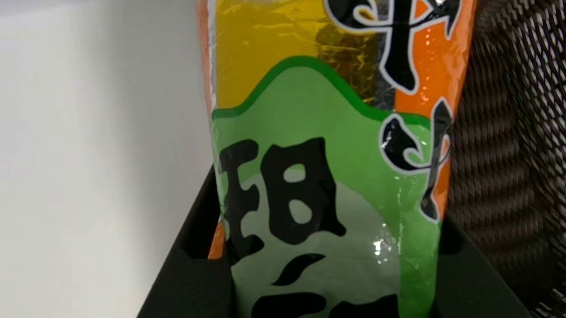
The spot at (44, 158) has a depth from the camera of 30.9cm.
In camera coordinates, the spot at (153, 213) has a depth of 30.5cm.
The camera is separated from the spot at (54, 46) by 32.3cm.
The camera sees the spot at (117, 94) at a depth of 31.9cm.
